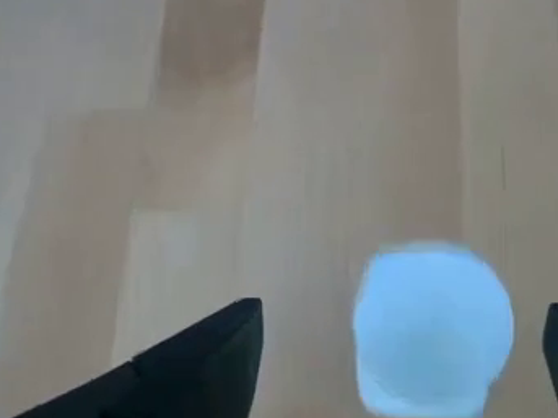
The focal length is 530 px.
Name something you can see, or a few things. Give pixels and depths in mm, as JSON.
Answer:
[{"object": "white medicine bottle", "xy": [431, 334], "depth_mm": 121}]

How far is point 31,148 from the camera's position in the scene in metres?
0.26

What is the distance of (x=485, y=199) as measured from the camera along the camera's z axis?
0.703 feet

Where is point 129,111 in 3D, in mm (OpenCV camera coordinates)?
(-67, -44, 256)

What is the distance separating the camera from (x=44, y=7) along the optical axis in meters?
0.28

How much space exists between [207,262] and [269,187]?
41mm

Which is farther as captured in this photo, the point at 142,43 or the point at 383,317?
the point at 142,43

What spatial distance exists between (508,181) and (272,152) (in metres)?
0.10

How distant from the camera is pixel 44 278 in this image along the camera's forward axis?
235 millimetres

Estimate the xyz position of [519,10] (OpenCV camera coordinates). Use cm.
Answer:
(11.5, -9.5, 24.1)

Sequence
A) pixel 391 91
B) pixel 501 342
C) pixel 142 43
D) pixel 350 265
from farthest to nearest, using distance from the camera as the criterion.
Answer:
pixel 142 43 → pixel 391 91 → pixel 350 265 → pixel 501 342

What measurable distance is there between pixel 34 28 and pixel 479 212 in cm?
23.0

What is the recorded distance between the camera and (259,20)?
0.26 metres

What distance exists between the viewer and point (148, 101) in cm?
25.6

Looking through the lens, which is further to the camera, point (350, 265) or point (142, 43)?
point (142, 43)

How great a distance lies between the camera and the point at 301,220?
8.86 inches

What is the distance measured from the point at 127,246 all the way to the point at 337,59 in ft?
0.41

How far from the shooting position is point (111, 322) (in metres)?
0.22
